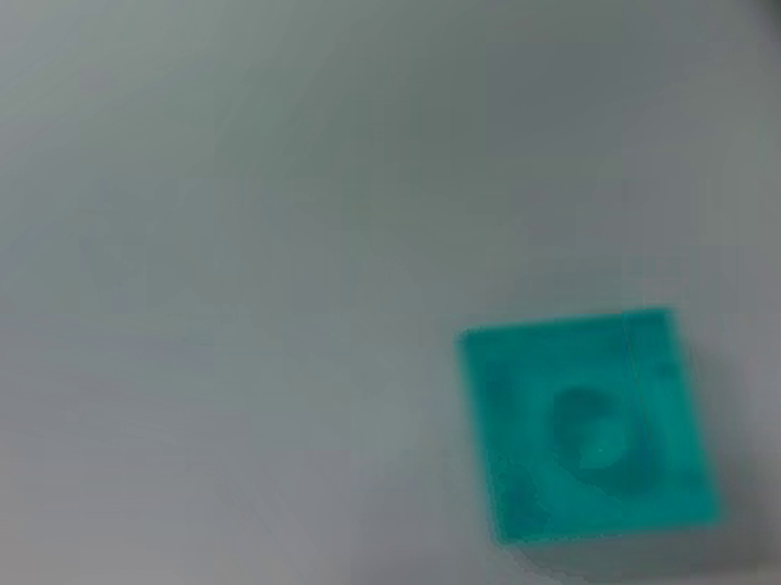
1. What's the minimum gripper opening that fits around the block at pixel column 580, row 403?
A. 6.0 cm
B. 3.3 cm
B
